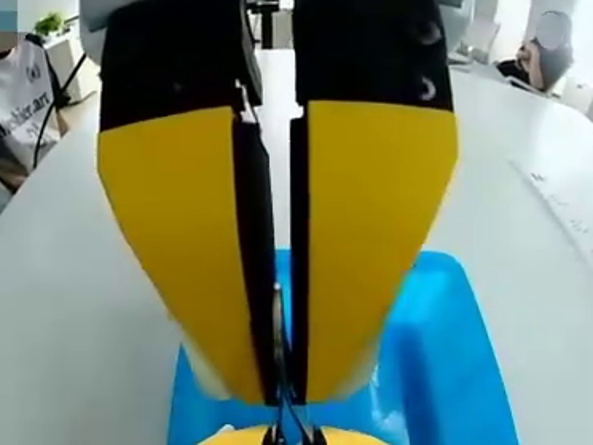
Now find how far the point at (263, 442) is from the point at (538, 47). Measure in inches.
Best guess: 88 in.
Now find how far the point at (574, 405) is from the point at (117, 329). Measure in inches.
Best guess: 11 in.
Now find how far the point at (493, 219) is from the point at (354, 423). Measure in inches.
Best guess: 8 in.
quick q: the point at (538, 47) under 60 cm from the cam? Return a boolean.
False
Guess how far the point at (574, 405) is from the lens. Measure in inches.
Estimated at 5 in.
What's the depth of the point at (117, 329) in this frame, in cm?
That's 17 cm.
